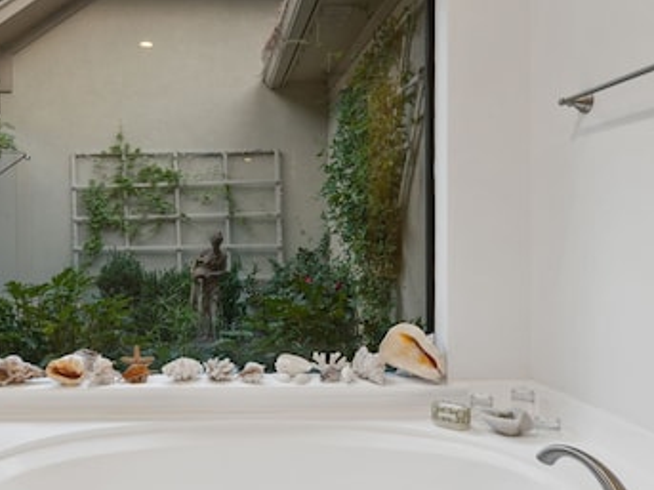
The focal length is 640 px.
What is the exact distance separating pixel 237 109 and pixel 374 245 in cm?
66

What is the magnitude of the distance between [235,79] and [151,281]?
0.75 m

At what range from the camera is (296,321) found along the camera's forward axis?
2216 millimetres

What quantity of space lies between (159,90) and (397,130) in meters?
0.83

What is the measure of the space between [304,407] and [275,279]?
44cm

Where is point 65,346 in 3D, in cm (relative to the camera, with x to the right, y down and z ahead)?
(-87, 34, 204)

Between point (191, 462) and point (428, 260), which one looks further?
point (428, 260)

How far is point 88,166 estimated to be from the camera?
6.65 feet

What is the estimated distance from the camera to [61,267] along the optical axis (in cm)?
204

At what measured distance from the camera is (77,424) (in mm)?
1789

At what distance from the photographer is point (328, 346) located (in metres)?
2.23

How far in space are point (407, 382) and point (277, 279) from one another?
53 centimetres

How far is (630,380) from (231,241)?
1.18 meters

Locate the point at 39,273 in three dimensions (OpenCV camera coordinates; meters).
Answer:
(-0.96, 0.10, 2.02)

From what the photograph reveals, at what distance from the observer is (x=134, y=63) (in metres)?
2.04

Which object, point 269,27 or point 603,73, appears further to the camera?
point 269,27

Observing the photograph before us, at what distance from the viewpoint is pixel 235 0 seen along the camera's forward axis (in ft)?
6.93

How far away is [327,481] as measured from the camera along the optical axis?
6.04 ft

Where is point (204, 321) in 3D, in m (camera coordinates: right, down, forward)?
(-0.42, 0.26, 2.16)

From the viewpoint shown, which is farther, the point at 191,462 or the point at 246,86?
the point at 246,86

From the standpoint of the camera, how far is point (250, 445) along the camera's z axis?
1.83m
